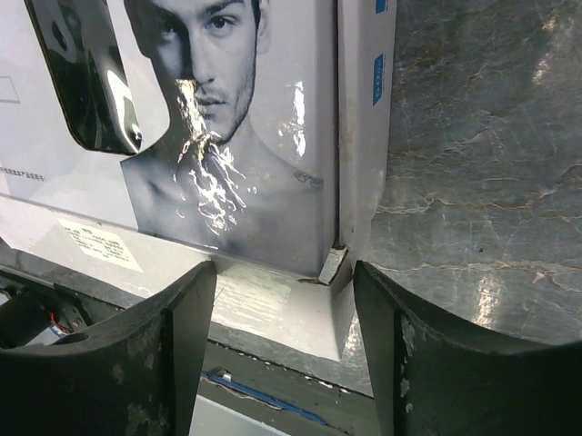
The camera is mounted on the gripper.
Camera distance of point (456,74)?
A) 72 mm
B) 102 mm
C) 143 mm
C

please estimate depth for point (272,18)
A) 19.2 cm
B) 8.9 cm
B

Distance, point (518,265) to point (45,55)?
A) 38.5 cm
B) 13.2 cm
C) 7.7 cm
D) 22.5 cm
D

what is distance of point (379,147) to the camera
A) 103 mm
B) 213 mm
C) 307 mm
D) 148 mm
D

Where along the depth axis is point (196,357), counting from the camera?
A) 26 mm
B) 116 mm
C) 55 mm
B

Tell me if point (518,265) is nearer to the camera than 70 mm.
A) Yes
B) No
B

